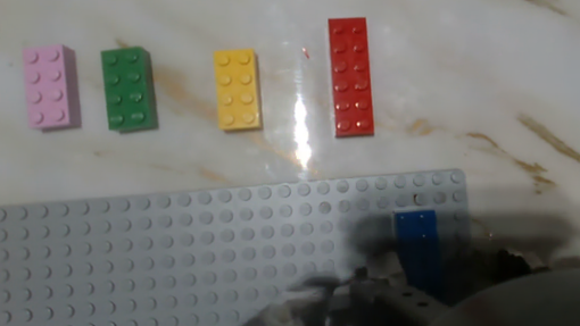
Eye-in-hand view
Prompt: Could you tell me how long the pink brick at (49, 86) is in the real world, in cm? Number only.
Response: 3.3

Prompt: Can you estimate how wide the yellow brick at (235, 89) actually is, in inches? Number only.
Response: 0.7

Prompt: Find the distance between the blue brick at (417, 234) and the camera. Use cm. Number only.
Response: 20.7

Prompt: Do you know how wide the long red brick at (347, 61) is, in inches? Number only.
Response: 0.6

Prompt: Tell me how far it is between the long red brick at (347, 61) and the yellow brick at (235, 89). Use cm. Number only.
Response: 4.7

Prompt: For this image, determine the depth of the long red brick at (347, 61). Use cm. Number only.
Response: 21.4

